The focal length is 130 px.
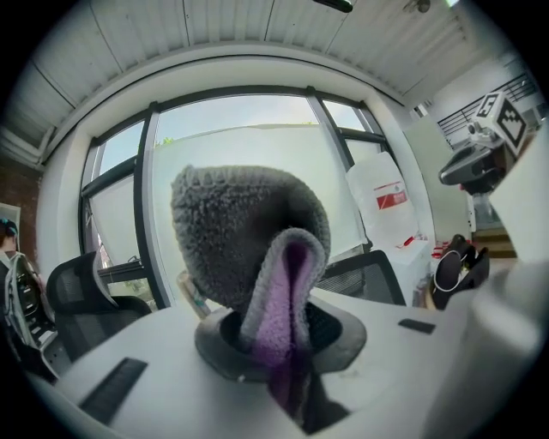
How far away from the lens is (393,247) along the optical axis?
499 millimetres

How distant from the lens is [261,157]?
96.2 cm

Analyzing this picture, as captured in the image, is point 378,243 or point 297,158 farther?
point 297,158

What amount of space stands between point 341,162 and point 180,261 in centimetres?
155.9

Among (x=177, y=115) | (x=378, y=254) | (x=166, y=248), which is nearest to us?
(x=378, y=254)

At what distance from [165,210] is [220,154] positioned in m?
0.59

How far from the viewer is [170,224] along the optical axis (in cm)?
77.6

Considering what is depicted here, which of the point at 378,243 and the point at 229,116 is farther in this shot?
the point at 229,116

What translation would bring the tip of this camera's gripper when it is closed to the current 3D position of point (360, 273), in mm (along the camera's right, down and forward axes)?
(255, 114, 233)

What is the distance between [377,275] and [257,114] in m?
1.47

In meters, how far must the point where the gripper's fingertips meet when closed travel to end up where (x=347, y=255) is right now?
1.13

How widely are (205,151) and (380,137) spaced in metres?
2.01

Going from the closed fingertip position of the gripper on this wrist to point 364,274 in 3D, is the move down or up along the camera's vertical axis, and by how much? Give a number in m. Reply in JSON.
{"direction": "down", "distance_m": 0.121}

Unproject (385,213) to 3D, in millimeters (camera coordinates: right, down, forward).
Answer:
(503, -25, 490)

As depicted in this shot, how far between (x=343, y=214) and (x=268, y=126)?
3.365 feet

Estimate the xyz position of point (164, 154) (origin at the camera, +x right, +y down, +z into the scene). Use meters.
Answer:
(-0.917, -0.532, 0.802)

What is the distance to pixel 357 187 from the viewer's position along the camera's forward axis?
587mm

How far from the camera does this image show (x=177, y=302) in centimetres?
72.3

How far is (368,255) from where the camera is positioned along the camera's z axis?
0.36 m

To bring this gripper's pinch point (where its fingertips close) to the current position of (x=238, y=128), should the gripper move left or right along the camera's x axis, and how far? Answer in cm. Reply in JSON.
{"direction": "left", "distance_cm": 32.6}

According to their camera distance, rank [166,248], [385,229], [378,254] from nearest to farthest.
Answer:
[378,254] < [385,229] < [166,248]

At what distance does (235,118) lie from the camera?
98.4 cm

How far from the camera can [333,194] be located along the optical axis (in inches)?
41.56

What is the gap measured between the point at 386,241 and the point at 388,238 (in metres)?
0.02

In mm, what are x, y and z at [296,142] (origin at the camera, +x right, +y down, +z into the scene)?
(181, -680, 1043)

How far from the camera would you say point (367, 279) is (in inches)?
13.17
